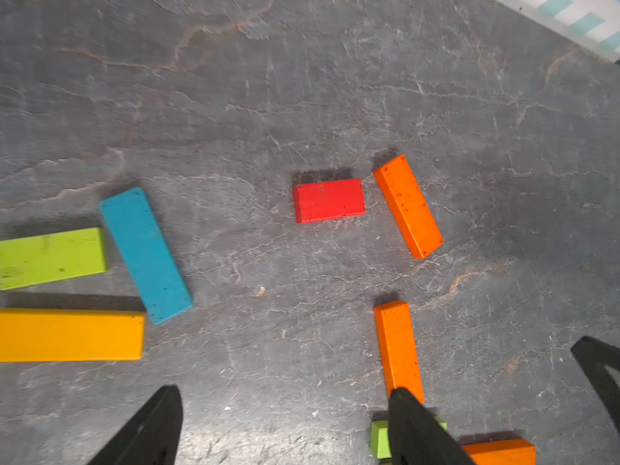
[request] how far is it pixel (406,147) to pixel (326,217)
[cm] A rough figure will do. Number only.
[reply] 12
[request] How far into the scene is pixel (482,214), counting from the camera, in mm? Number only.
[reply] 335
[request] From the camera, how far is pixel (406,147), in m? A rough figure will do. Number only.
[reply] 0.30
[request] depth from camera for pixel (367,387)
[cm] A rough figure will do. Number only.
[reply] 28
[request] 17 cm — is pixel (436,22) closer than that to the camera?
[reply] no
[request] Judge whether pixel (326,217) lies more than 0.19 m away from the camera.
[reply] yes
